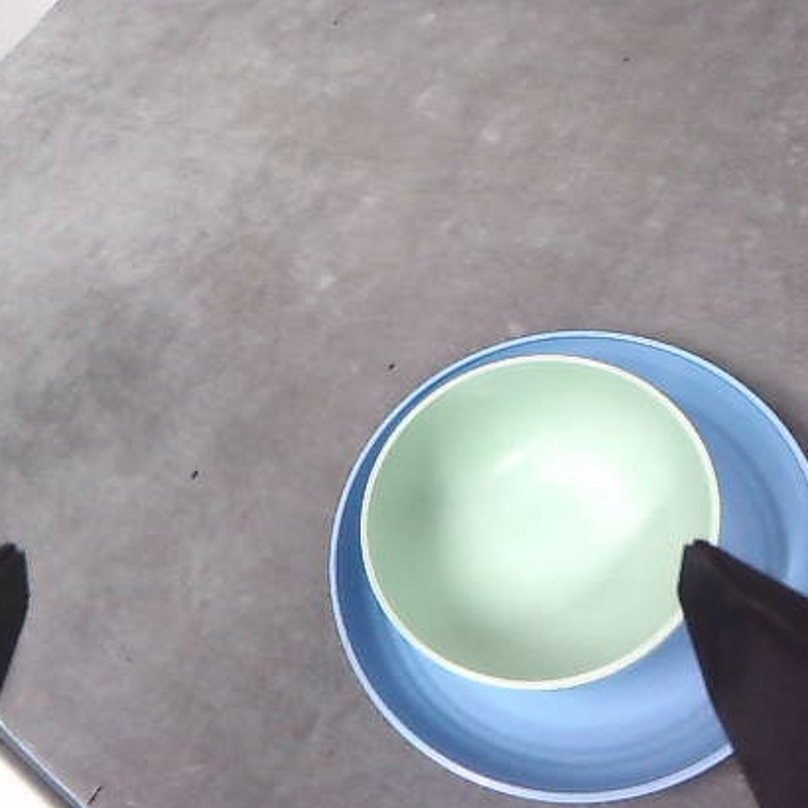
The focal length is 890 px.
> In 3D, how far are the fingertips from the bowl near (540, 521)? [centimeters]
28.5 cm
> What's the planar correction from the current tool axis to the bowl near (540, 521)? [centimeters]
8.3 cm right / 13.7 cm down
